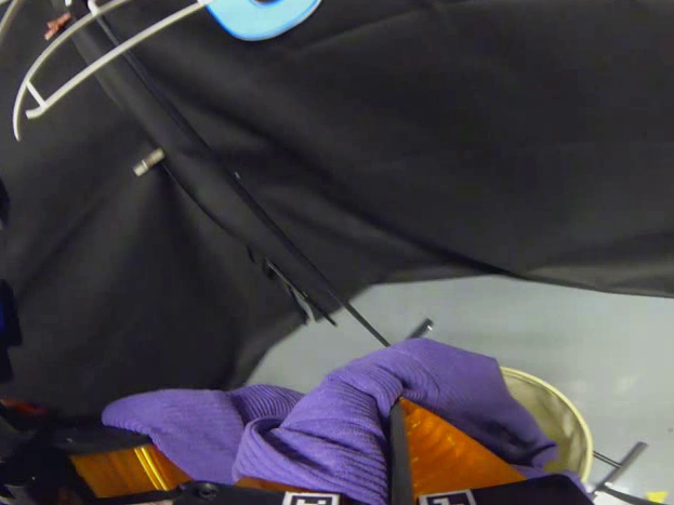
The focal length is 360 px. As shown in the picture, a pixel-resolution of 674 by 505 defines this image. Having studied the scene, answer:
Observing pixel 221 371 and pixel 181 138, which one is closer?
pixel 181 138

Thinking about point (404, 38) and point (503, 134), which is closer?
point (404, 38)

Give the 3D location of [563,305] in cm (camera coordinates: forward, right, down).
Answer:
(80.6, 62.4, 17.3)

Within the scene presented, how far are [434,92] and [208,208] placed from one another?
75.2 cm

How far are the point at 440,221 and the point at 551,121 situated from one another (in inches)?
14.64

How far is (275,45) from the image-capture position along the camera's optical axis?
544 mm

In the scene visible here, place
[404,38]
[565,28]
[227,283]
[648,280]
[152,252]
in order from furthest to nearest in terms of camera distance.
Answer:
1. [227,283]
2. [152,252]
3. [648,280]
4. [404,38]
5. [565,28]

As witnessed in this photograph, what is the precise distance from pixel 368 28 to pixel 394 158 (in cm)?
30.5

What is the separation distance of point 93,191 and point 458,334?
1176mm

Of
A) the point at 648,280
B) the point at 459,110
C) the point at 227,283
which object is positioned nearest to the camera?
the point at 459,110

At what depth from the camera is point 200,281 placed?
1.149 metres

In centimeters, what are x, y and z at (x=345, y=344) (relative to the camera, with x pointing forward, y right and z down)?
(114.7, 2.5, 35.7)

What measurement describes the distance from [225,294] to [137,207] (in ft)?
1.604

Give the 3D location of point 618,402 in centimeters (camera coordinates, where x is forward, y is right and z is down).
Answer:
(54.8, 66.2, 42.4)

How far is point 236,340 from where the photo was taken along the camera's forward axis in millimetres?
1320

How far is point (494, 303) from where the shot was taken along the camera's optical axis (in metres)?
0.936

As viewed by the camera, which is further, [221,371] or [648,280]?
[221,371]

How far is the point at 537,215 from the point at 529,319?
37.6 cm

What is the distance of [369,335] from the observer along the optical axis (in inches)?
43.66

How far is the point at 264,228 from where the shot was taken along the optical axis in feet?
3.542

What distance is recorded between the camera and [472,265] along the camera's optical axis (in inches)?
38.79

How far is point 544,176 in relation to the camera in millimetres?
565

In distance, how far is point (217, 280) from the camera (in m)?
1.181
